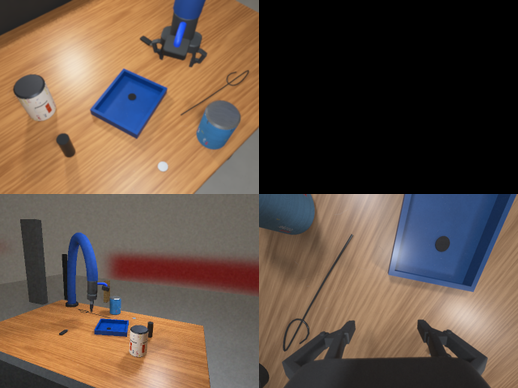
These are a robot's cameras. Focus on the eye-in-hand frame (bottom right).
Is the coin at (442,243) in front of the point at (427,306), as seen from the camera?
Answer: yes
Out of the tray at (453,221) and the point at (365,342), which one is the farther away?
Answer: the point at (365,342)
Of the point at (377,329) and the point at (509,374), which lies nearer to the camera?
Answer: the point at (377,329)
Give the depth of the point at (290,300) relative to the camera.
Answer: approximately 7.7 in
